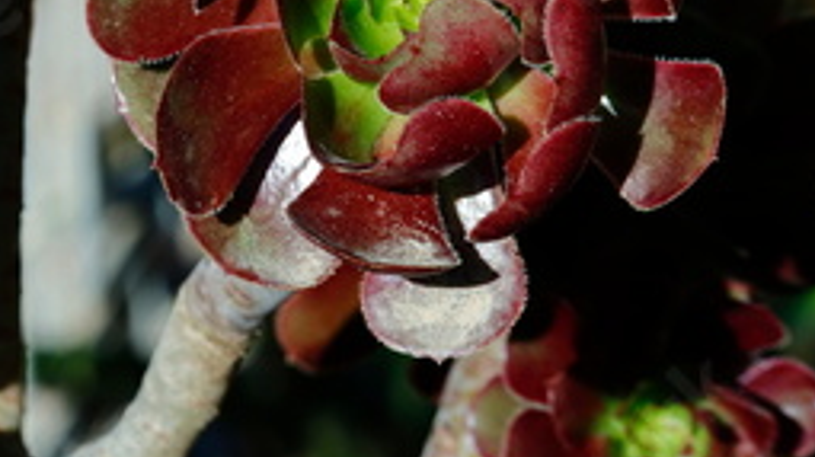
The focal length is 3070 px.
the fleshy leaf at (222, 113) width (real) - 2.4 cm.
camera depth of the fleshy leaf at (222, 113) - 63.5 cm.
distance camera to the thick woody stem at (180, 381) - 70.7 cm.
